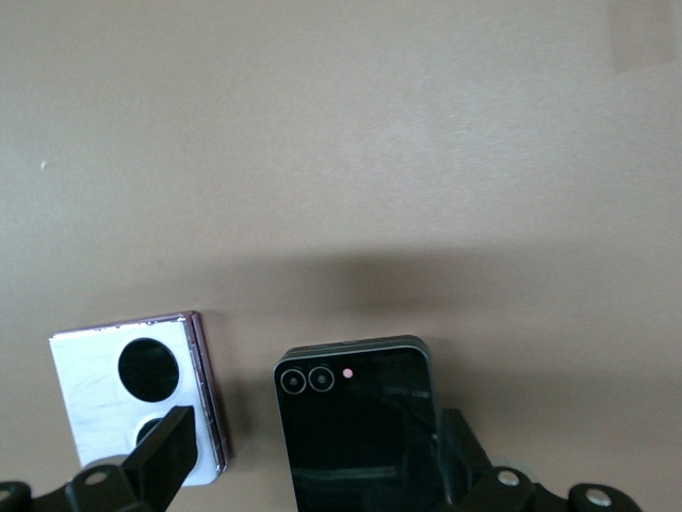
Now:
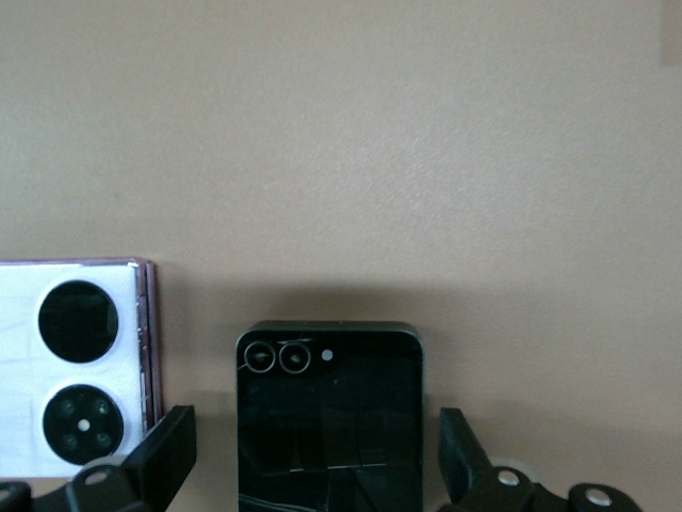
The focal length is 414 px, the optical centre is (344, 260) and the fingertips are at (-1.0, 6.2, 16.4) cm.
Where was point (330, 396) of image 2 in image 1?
[355, 407]
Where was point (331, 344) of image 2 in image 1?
[350, 363]
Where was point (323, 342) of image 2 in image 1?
[342, 364]
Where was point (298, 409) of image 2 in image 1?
[331, 419]
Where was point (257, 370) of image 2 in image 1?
[293, 392]
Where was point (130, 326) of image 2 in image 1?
[188, 369]
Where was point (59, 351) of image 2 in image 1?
[138, 394]
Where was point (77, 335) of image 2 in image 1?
[149, 380]
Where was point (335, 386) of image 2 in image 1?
[358, 398]
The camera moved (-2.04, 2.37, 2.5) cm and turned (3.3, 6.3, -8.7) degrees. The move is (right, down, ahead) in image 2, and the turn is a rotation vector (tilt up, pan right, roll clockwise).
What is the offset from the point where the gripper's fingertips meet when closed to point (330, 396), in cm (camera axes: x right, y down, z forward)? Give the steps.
In image 1: (355, 407)
Lens distortion: small
With the camera's turn undone = (355, 407) rotated by (-3.3, -6.3, 8.7) degrees = (284, 432)
Disparity in x = 284 - 330 = -46 px
Pixels from centre = 284 - 344 = -60 px
Depth = (focal length × move right - pixels from centre × move ahead) / disparity = (414 × (-2.04) - (-60) × 2.5) / (-46) = (-844.56 - (-150)) / (-46) = -694.56 / (-46) = 15.1 cm
Right of the camera = (x - centre x) × depth / focal length = (330 - 344) × 15.1 / 414 = -0.5 cm
Down from the camera = (y - centre y) × depth / focal length = (396 - 260) × 15.1 / 414 = 5.0 cm
From the fingertips = (right, down, depth) - fingertips = (-0.5, 5.0, 15.1) - (-1.0, 6.2, 16.4) = (0.5, -1.2, -1.3) cm
Would the fingertips close on that exact spot? maybe
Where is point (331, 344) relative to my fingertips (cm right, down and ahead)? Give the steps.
In image 1: (350, 363)
Lens distortion: small
With the camera's turn undone = (350, 363) rotated by (-3.3, -6.3, 8.7) degrees = (286, 386)
Disparity in x = 286 - 331 = -45 px
Pixels from centre = 286 - 344 = -58 px
Depth = (focal length × move right - pixels from centre × move ahead) / disparity = (414 × (-2.04) - (-58) × 2.5) / (-45) = (-844.56 - (-145)) / (-45) = -699.56 / (-45) = 15.5 cm
Right of the camera = (x - centre x) × depth / focal length = (331 - 344) × 15.5 / 414 = -0.5 cm
Down from the camera = (y - centre y) × depth / focal length = (344 - 260) × 15.5 / 414 = 3.1 cm
From the fingertips = (right, down, depth) - fingertips = (-0.5, 3.1, 15.5) - (-1.0, 6.2, 16.4) = (0.5, -3.1, -0.9) cm
Would the fingertips close on that exact spot? no
